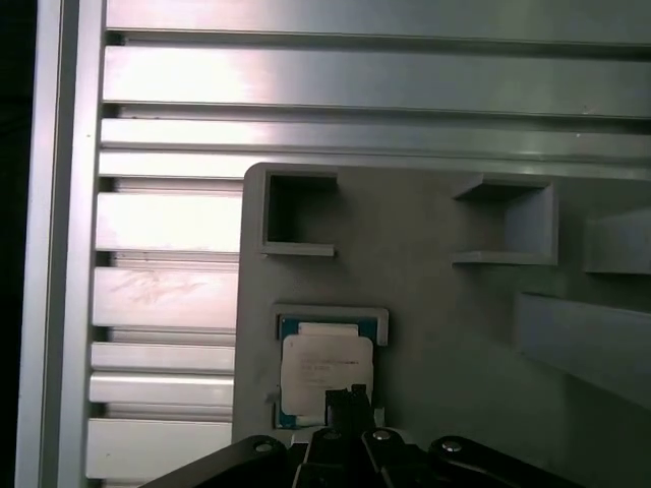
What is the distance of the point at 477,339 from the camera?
0.205m

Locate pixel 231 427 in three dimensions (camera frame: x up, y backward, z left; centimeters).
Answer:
(-9.4, -21.0, 4.8)

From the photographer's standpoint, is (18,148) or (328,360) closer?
(328,360)

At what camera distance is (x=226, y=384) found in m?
0.212

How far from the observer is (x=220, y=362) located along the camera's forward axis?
0.696 ft

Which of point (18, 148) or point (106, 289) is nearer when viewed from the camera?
point (106, 289)

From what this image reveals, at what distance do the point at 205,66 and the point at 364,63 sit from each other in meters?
0.085

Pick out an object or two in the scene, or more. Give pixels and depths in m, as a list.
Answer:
- cpu (326, 364): 0.190 m
- tray (437, 325): 0.205 m

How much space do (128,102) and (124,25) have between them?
0.042m

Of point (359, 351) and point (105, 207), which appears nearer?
point (359, 351)

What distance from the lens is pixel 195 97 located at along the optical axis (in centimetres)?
21.6

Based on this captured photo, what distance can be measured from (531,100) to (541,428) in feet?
0.565

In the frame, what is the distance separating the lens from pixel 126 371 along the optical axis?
0.699 ft

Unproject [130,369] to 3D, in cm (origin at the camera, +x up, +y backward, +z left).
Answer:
(-6.4, -21.3, 10.2)

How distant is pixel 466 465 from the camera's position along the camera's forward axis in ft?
0.314

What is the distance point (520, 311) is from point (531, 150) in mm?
86

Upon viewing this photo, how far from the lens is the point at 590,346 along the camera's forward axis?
14.9cm

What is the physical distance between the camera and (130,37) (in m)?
0.219
